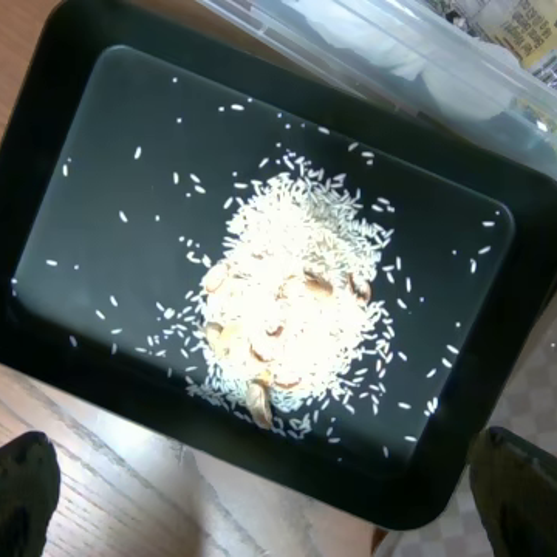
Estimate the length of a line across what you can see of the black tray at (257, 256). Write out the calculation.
Actual span ≈ 19.2 cm
Endpoints: (180, 441), (328, 88)
Span in the image = sqrt((328 - 180)^2 + (441 - 88)^2) = 383 px
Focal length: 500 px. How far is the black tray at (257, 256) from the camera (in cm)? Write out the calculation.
Distance from the camera = focal length * actual span / span in the image = 500 * 19.2 / 383 = 25.1 cm
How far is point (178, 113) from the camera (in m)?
0.277
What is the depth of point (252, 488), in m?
0.292
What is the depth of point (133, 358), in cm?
28.6
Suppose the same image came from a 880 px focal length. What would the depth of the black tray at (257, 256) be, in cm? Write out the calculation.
Distance from the camera = focal length * actual span / span in the image = 880 * 19.2 / 383 = 44.1 cm
